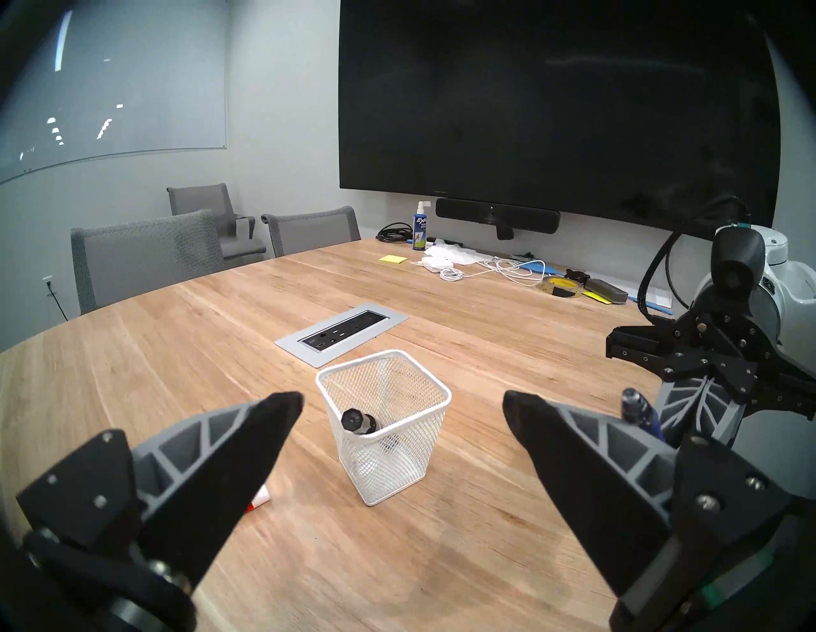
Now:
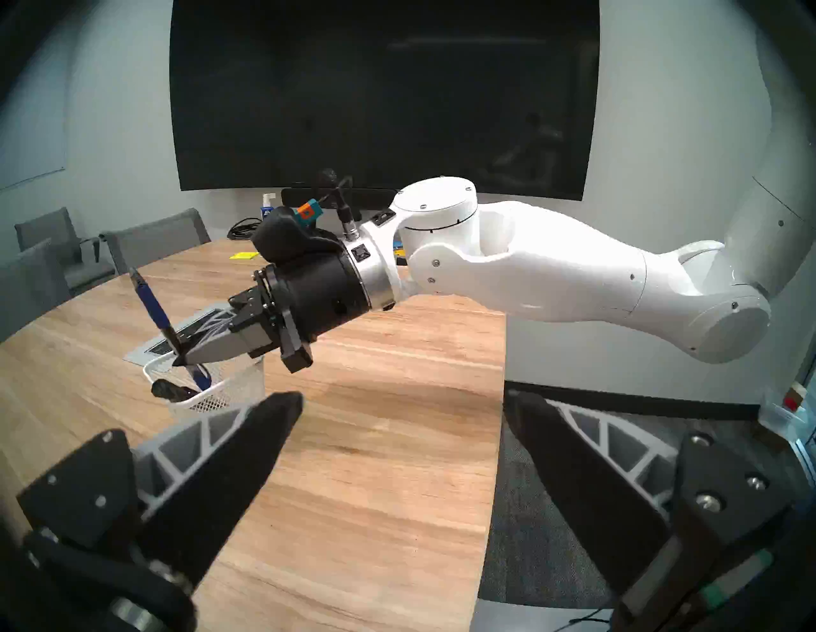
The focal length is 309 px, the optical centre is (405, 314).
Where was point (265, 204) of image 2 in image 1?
[419, 212]
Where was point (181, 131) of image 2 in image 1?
[347, 130]
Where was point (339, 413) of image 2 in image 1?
[501, 468]
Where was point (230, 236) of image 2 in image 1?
[379, 237]
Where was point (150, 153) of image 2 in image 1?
[313, 148]
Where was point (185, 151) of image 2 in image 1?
[349, 150]
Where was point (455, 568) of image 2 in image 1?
out of view
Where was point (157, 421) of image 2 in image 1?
[304, 422]
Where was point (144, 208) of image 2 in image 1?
[302, 199]
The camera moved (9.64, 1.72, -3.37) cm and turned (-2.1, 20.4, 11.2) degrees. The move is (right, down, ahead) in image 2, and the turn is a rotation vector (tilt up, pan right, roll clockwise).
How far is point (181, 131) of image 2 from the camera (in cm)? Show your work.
In image 1: (347, 130)
Lens distortion: too large to triangulate
Depth ≈ 114.3 cm
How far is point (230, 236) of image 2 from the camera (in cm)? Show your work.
In image 1: (379, 237)
Lens distortion: too large to triangulate
Depth ≈ 127.5 cm
